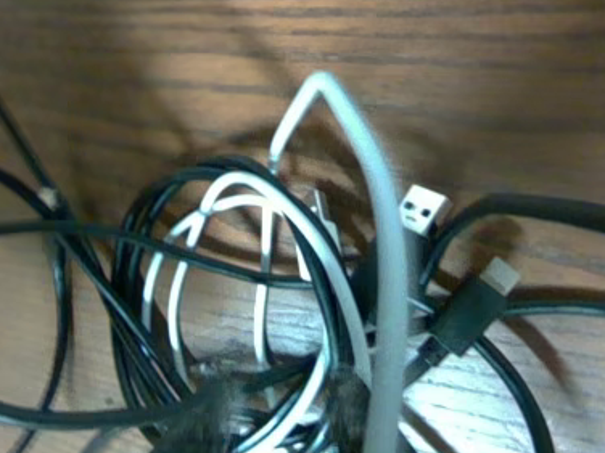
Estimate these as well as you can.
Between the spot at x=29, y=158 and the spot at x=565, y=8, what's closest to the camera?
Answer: Measured from the camera, the closer of the spot at x=29, y=158 and the spot at x=565, y=8 is the spot at x=565, y=8.
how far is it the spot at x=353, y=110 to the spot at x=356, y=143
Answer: The distance separating the spot at x=353, y=110 and the spot at x=356, y=143 is roughly 1.0 cm.
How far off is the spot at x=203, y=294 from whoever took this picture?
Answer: The depth of the spot at x=203, y=294 is 18.4 cm.
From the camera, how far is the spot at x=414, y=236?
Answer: The spot at x=414, y=236 has a depth from the camera of 15.6 cm.
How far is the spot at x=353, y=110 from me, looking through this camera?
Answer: The camera sees the spot at x=353, y=110 at a depth of 16.2 cm.
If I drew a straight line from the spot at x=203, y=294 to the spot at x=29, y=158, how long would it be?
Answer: Between the spot at x=203, y=294 and the spot at x=29, y=158, the distance is 9.7 cm.
